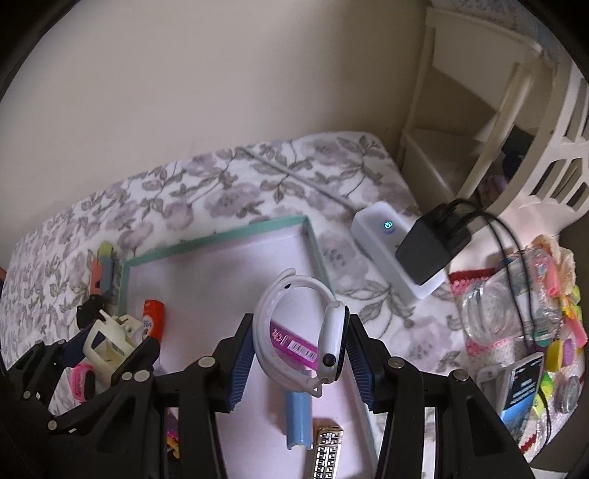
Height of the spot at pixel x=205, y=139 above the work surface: 1.7 cm
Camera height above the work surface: 21.8 cm
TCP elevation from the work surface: 8.6 cm
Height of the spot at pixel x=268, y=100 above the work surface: 6.7 cm
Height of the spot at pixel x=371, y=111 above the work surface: 3.4 cm
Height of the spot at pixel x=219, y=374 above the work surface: 13.7 cm
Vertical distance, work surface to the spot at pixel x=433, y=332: 0.0 cm
